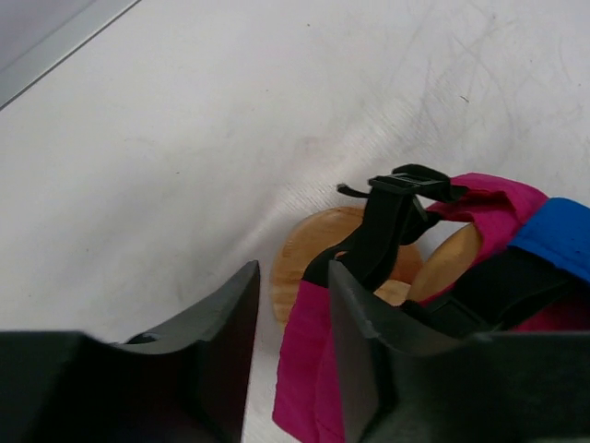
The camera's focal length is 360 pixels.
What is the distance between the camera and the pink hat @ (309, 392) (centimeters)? 17.4 centimetres
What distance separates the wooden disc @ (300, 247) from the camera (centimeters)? 32.5 centimetres
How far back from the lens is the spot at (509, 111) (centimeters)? 41.5 centimetres
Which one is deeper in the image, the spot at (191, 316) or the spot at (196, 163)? The spot at (196, 163)
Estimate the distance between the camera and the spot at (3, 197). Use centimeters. 29.2 centimetres
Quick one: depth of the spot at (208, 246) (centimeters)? 32.8 centimetres
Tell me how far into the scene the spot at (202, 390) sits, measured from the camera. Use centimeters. 7.0 centimetres
